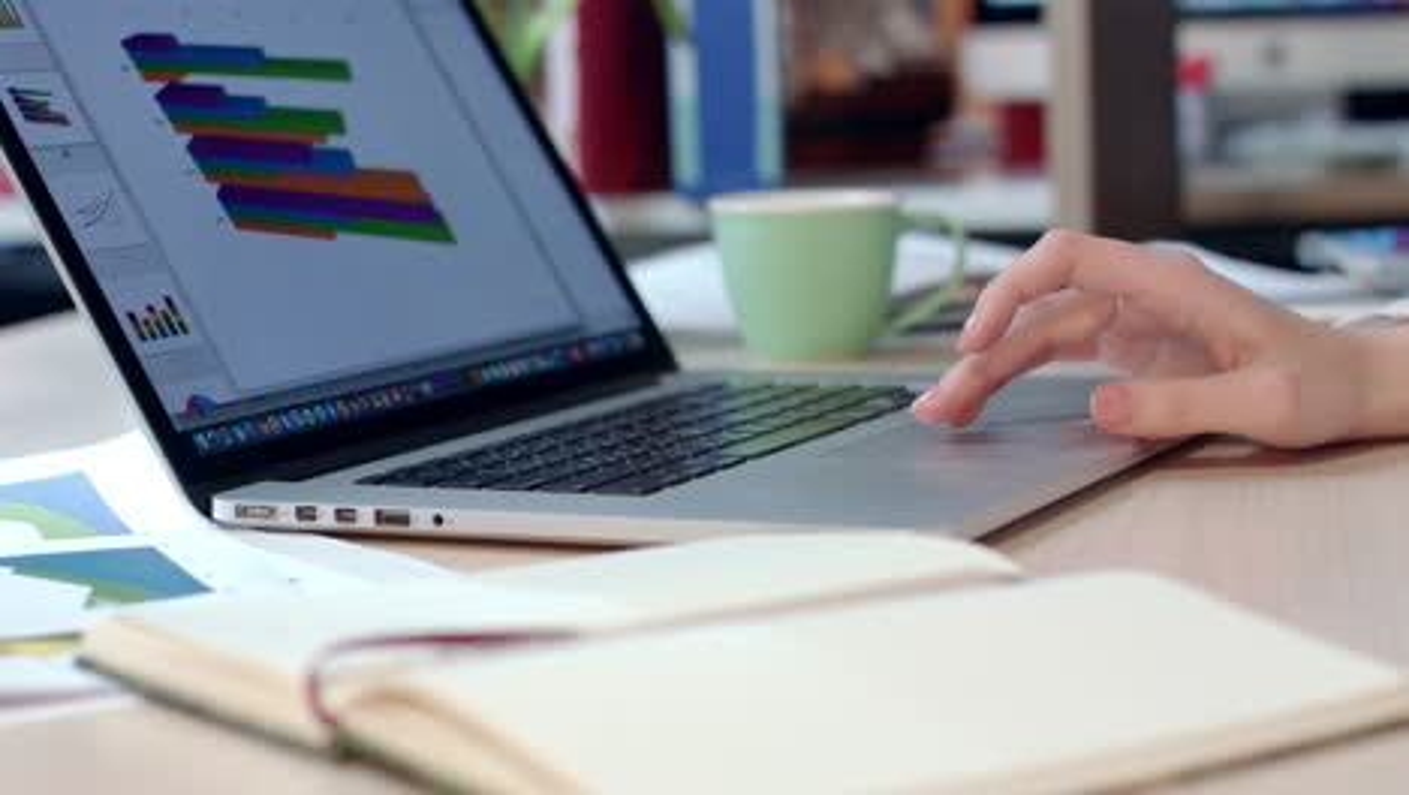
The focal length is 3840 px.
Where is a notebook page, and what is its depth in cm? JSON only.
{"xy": [528, 597], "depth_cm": 95.6}
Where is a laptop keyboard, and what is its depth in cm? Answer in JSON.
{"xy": [657, 438], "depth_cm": 123.5}
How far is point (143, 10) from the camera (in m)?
1.26
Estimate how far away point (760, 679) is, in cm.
89.0
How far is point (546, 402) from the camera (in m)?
1.34
